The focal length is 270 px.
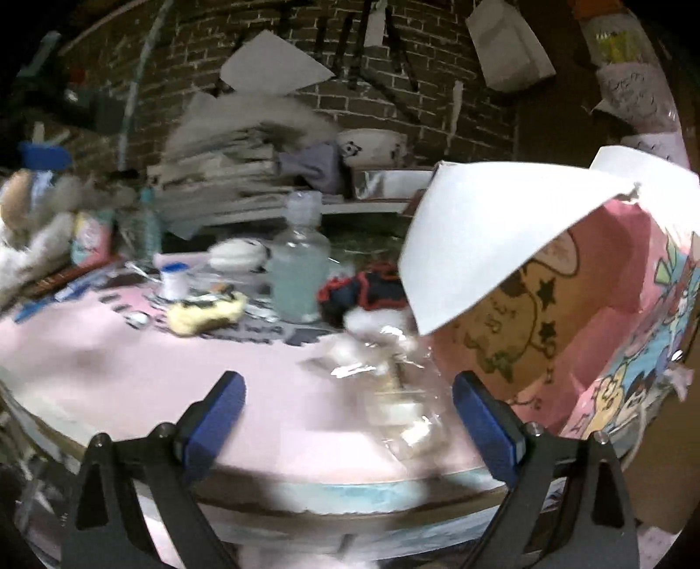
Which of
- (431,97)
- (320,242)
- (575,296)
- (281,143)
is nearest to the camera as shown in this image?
(575,296)

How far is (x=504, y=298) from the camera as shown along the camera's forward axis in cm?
12.9

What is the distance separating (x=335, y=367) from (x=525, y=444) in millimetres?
127

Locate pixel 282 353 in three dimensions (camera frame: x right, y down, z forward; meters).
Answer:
(-0.047, 0.039, 0.180)

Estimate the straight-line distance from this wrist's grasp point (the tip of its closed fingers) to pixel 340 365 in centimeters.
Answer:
4.3

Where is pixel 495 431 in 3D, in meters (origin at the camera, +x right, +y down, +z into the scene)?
(0.048, 0.045, 0.072)

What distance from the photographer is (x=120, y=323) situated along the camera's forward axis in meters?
0.175

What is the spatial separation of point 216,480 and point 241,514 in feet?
0.062

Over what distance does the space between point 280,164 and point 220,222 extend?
12.7cm

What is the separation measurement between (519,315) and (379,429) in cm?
9.1

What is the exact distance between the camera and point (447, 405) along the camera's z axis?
0.143 metres

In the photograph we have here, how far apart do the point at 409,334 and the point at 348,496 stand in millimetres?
116

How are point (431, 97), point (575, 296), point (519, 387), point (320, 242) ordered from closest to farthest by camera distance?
point (575, 296), point (519, 387), point (320, 242), point (431, 97)

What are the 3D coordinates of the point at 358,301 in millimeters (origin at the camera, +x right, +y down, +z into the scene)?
(6, 4, 191)

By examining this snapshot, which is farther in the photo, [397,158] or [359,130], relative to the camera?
[397,158]

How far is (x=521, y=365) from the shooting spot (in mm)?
107

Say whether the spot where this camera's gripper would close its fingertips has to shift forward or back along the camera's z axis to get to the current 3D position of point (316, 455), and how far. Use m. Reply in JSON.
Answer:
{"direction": "back", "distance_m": 0.022}

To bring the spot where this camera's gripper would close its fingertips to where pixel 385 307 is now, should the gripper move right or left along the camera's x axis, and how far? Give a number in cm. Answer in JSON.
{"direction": "right", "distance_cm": 2.4}

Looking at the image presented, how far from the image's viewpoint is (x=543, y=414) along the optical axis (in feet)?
0.276

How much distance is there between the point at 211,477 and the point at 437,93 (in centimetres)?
86.1

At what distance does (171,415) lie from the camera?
0.110m

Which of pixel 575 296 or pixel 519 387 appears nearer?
pixel 575 296

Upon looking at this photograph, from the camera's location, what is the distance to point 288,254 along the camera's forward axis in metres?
0.198

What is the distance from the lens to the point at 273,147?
401mm

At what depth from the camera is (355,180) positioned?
34.4 cm

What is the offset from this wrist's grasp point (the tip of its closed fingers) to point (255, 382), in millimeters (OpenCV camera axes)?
(-58, 15, 20)
